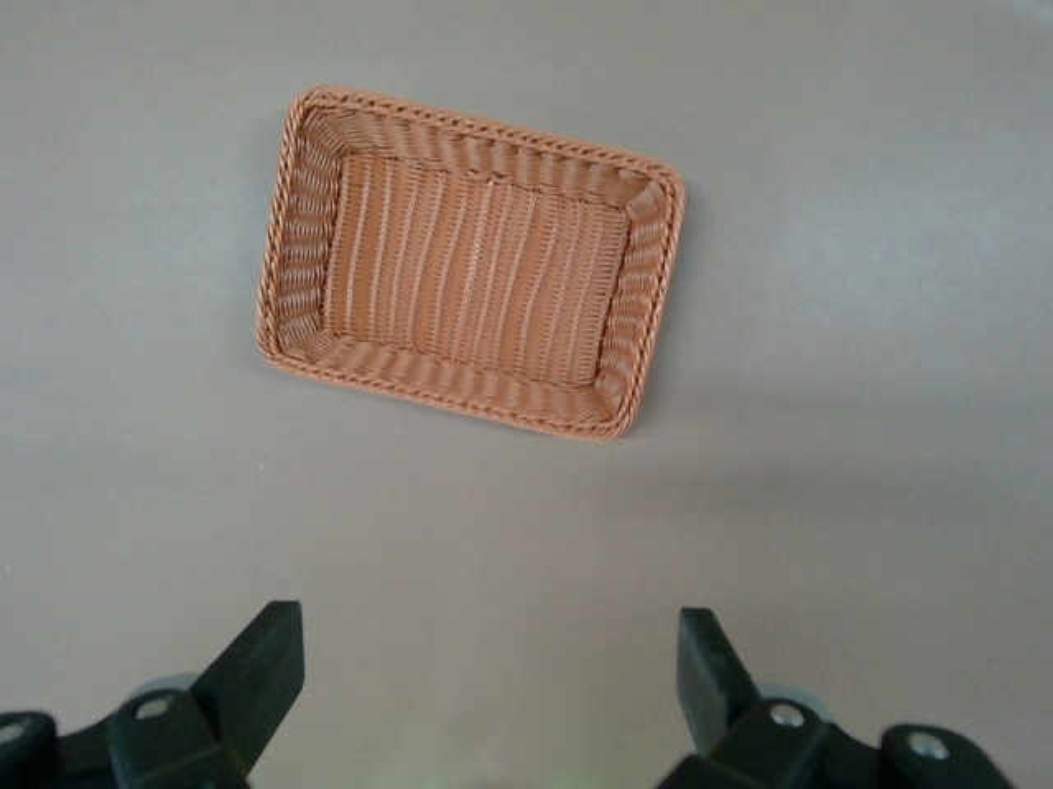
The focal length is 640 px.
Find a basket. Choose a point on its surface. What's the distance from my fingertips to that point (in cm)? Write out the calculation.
Where the fingertips would meet: at (491, 642), depth ≈ 16.4 cm
Basket: at (466, 263), depth ≈ 60.3 cm
Forward = object depth − fingertip depth = 60.3 − 16.4 = 43.9 cm
Right of the fingertips ≈ -5.1 cm
Down from the fingertips ≈ -19.2 cm
Straight-line distance = √(forward² + right² + down²) = √(43.9² + (-5.1)² + (-19.2)²) = 48.2 cm
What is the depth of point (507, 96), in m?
0.579
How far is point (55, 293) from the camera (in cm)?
61.4
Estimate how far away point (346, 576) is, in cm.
65.0
